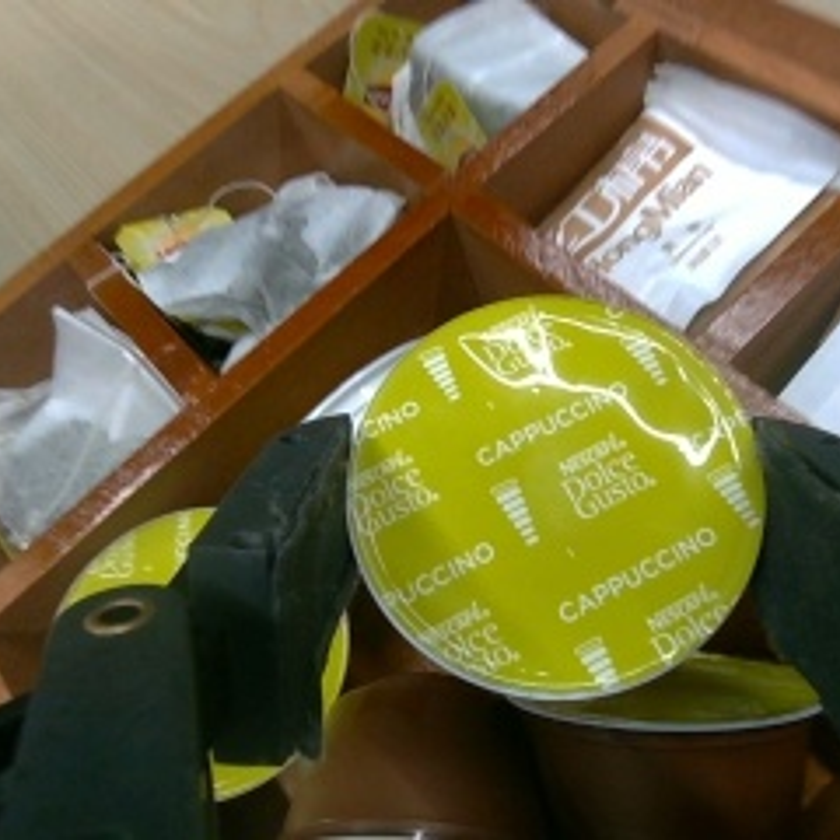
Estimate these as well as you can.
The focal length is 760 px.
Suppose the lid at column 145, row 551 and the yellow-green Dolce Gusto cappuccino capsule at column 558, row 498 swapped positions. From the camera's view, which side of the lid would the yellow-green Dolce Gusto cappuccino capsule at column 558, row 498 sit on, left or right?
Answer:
left
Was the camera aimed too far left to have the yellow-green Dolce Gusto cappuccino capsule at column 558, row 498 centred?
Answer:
yes
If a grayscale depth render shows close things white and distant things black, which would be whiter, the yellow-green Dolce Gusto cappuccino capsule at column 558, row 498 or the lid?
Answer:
the yellow-green Dolce Gusto cappuccino capsule
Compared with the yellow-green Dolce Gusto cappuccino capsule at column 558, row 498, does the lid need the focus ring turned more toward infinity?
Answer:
yes
